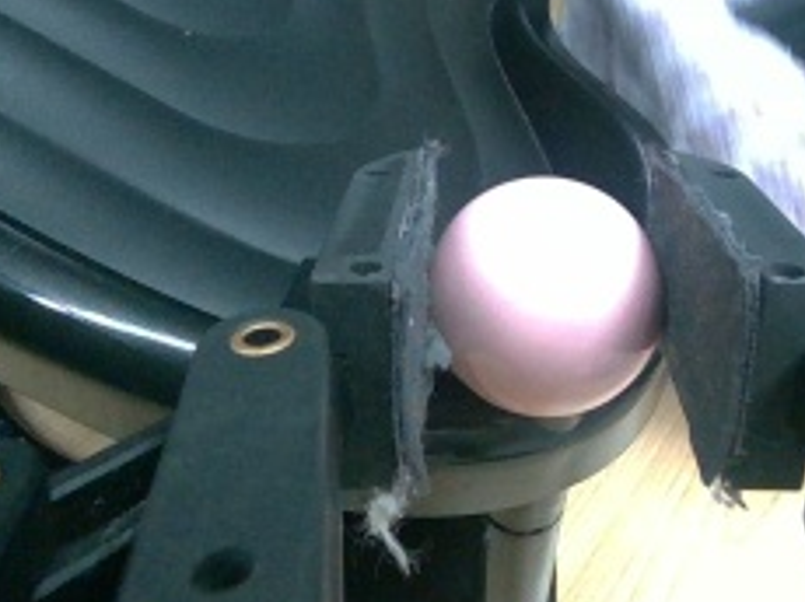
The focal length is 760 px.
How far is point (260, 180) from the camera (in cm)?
15.2
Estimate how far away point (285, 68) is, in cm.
17.8
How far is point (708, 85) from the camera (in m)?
0.162
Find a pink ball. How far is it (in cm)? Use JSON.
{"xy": [547, 292], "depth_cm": 9.1}
